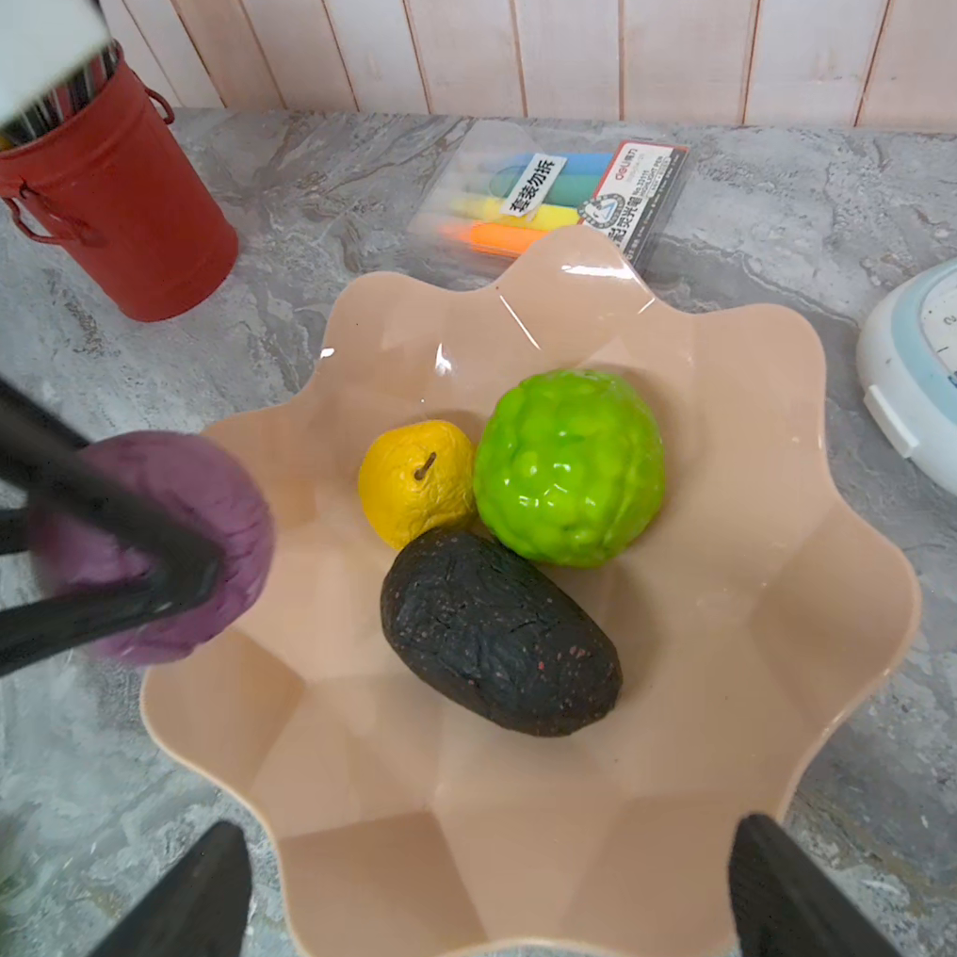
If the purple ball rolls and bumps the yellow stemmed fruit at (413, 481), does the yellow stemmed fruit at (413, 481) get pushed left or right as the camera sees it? right
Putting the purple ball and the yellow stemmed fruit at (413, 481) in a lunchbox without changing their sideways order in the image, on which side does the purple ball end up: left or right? left
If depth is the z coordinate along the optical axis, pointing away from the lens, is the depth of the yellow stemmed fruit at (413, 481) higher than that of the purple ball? yes
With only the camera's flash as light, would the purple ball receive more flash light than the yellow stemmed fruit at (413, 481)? yes
